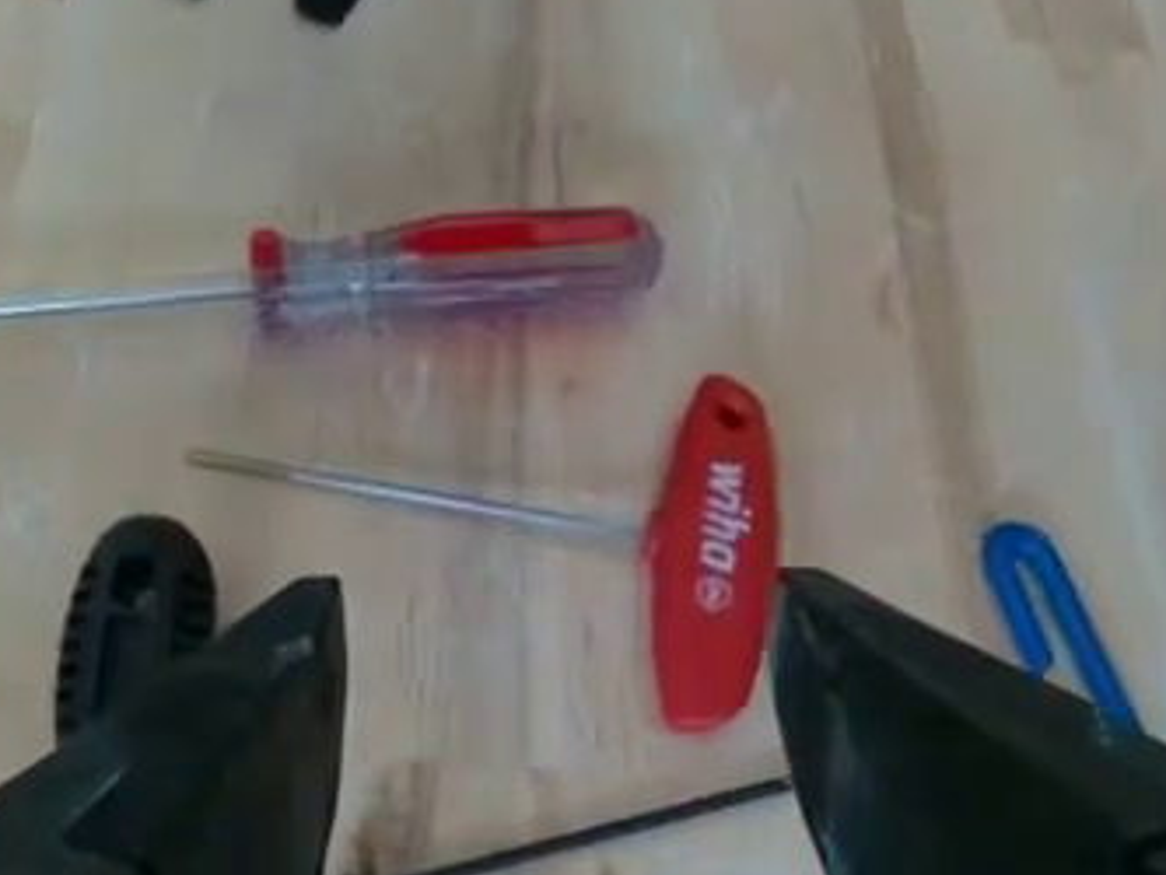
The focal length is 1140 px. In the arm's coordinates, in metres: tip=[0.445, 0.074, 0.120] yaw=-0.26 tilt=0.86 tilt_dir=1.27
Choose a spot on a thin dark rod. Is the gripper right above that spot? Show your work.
Thin dark rod: pixel (544, 848)
Going straight down, the gripper lands at: (469, 837)
Gap right in the picture ≈ 0.015 m
Gap up in the picture ≈ -0.002 m
Picture right, in the arm's axes = (cos(yaw), sin(yaw)) = (cos(-0.26), sin(-0.26)) = (0.966, -0.257)
Picture up, in the arm's axes = (-sin(yaw), cos(yaw)) = (0.257, 0.966)
Move = gap right * picture right + gap up * picture up = 0.015 * (0.966, -0.257) + (-0.002) * (0.257, 0.966) = (0.014, -0.006) m
New position = tip + move = (0.445, 0.074) + (0.014, -0.006) = (0.459, 0.068) m
Length of the move = sqrt(0.014^2 + (-0.006)^2) = 0.015 m
Lined up (within 0.02 m)? 0.015 < 0.02, so yes
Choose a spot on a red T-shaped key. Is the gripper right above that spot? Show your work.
Red T-shaped key: pixel (709, 554)
Going straight down, the gripper lands at: (469, 837)
Gap right in the picture ≈ 0.048 m
Gap up in the picture ≈ 0.052 m
Picture right, in the arm's axes = (cos(yaw), sin(yaw)) = (cos(-0.26), sin(-0.26)) = (0.966, -0.257)
Picture up, in the arm's axes = (-sin(yaw), cos(yaw)) = (0.257, 0.966)
Move = gap right * picture right + gap up * picture up = 0.048 * (0.966, -0.257) + 0.052 * (0.257, 0.966) = (0.060, 0.038) m
New position = tip + move = (0.445, 0.074) + (0.060, 0.038) = (0.505, 0.112) m
Length of the move = sqrt(0.060^2 + 0.038^2) = 0.071 m
Lined up (within 0.02 m)? 0.071 >= 0.02, so no
